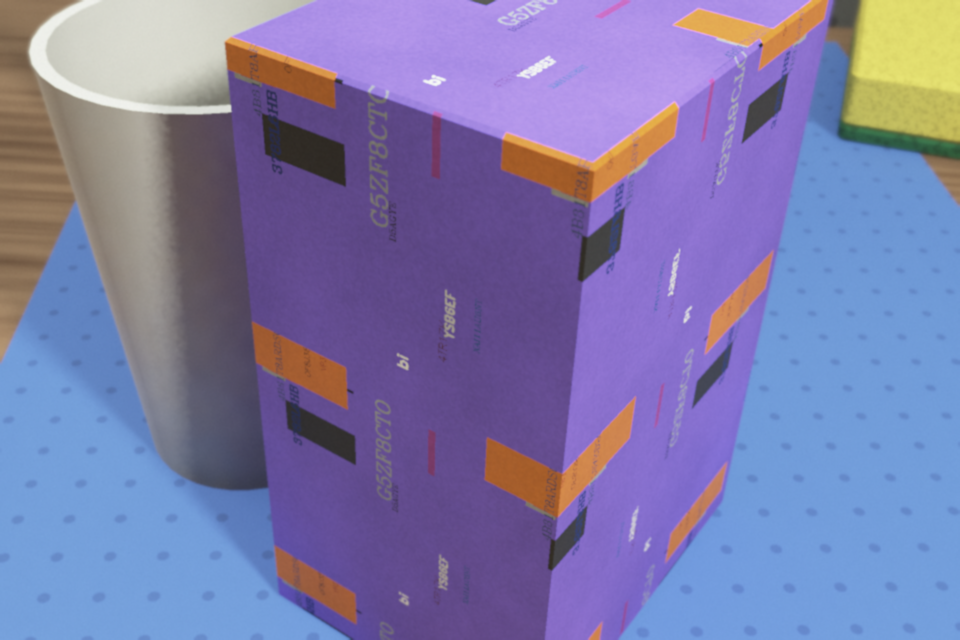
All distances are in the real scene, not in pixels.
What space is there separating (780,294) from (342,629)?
18.4 cm

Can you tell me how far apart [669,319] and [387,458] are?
0.184 ft

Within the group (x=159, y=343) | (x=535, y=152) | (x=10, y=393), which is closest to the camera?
(x=535, y=152)

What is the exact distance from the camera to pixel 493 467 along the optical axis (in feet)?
0.64

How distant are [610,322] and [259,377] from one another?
77 mm

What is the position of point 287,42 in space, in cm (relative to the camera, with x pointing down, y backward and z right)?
(-4.3, -18.1, -3.0)

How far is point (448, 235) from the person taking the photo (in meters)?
0.17

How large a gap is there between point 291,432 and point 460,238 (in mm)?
70

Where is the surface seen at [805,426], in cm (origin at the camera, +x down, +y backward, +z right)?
(2.9, -31.2, 8.7)

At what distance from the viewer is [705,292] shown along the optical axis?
0.697 ft

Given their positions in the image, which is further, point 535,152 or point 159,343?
point 159,343

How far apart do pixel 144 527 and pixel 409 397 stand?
0.11m

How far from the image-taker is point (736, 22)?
194 millimetres

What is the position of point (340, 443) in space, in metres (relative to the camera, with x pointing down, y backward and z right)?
(0.023, -0.216, -0.026)

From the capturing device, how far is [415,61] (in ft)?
0.58

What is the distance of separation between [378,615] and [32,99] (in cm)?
30.5

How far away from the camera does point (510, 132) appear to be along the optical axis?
159mm

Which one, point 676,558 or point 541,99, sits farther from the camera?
point 676,558

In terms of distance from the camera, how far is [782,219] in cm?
23.8

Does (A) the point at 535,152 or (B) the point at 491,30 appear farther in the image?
(B) the point at 491,30

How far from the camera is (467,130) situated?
0.16 m

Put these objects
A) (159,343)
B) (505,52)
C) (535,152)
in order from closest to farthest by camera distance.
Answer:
(535,152) < (505,52) < (159,343)

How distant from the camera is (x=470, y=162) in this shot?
16.4cm
